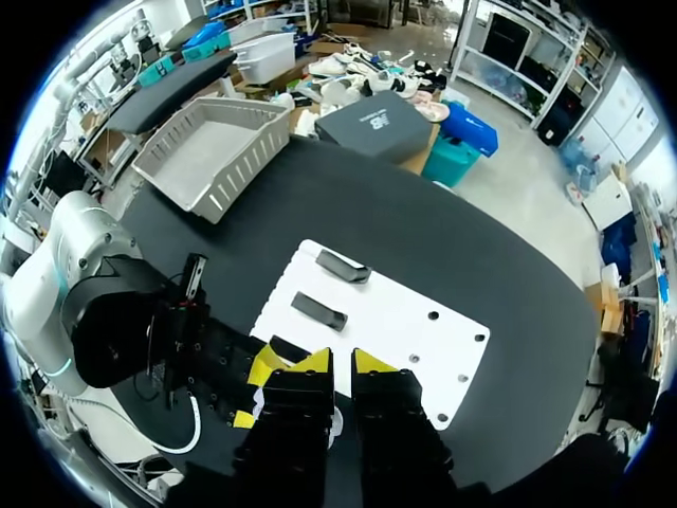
Is point <454, 433> nearer to the camera than point <341, 138>, or the other way round?
point <454, 433>
Depth to point <520, 246>, please. Report lengths in mm. Leave out the unit.
307
Estimate the camera's range to point <517, 153>. Report lengths in mm. Leave out the unit.
1399
How far does the camera sit from point <183, 161>? Report lengths in mm. Leave out the unit.
385
distance camera point <361, 206>
Report lengths in mm. Leave out the unit.
328
Give the 3D distance separating point <361, 206> and point <439, 298>. Report lengths in mm. Leave out the unit.
176
At what distance from the camera does point <439, 298> appear? Report lengths in mm. Leave out the unit.
284
